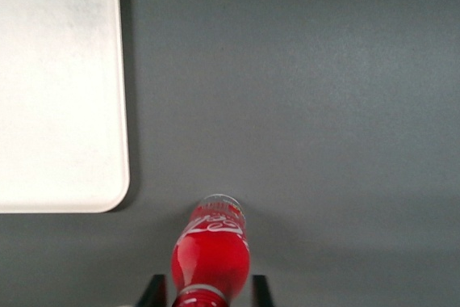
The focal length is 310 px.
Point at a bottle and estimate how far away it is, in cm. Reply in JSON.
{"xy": [210, 256], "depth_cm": 17.6}
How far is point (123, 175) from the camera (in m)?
0.301
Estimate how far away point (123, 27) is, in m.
0.282
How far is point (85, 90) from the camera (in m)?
0.290
